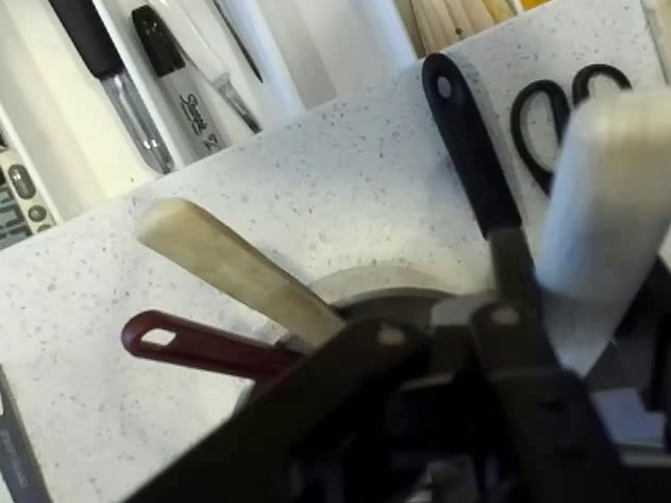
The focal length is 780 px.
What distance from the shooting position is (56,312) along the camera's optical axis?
0.473 metres

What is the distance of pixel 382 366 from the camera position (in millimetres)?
117

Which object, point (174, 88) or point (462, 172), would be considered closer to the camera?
point (462, 172)

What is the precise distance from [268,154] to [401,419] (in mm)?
363

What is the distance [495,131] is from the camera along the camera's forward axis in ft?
1.582

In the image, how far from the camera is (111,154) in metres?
0.609

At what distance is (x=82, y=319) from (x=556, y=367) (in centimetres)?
40.9

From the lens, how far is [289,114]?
23.62 inches

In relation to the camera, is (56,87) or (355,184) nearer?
(355,184)

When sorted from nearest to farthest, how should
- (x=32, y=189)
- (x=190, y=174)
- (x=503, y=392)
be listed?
(x=503, y=392), (x=190, y=174), (x=32, y=189)

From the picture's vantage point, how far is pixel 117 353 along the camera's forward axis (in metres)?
0.480

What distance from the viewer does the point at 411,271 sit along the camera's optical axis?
0.489 metres

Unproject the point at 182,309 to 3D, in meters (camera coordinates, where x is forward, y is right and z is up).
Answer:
(0.480, -0.090, -0.034)

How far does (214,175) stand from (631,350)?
1.125 ft

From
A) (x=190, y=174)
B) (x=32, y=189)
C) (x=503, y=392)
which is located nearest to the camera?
(x=503, y=392)

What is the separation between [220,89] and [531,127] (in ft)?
0.813

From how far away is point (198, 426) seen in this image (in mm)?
493

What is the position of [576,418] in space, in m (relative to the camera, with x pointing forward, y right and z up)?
(0.095, 0.030, -0.021)

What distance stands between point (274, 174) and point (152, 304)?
0.343 ft

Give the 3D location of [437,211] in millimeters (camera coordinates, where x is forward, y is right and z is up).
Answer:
(486, 64, 26)

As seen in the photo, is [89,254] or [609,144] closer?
[609,144]

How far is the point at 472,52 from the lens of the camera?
18.61 inches

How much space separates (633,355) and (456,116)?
0.318 m
